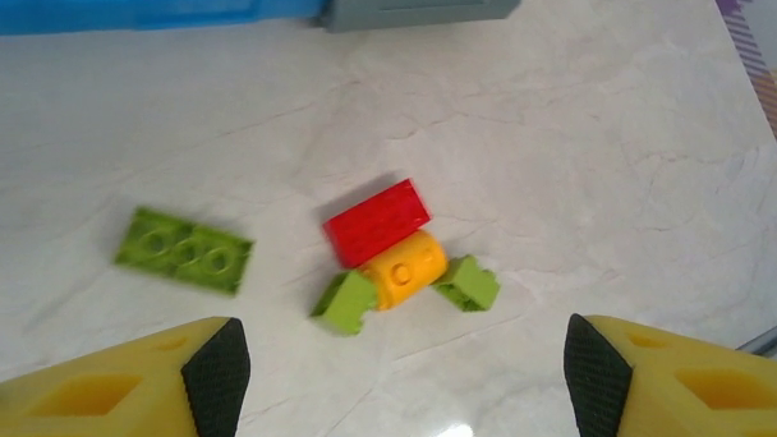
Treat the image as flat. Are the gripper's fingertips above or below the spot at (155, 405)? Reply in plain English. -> In the image, the gripper's fingertips are above the spot at (155, 405).
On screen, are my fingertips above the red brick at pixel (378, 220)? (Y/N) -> N.
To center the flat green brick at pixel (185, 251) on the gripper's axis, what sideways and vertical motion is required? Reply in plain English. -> The alignment correction needed for the flat green brick at pixel (185, 251) in gripper coordinates is 11.3 cm left and 8.8 cm down.
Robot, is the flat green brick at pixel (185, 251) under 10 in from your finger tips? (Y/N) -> Y
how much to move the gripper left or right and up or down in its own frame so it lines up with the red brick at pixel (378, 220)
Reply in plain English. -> To center the red brick at pixel (378, 220) on the tool axis, the gripper moves 1.4 cm left and 10.2 cm down.
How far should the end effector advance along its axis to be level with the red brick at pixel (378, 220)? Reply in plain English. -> Along the gripper's pointing direction, the red brick at pixel (378, 220) lies ahead of the fingertips by 19.5 cm.
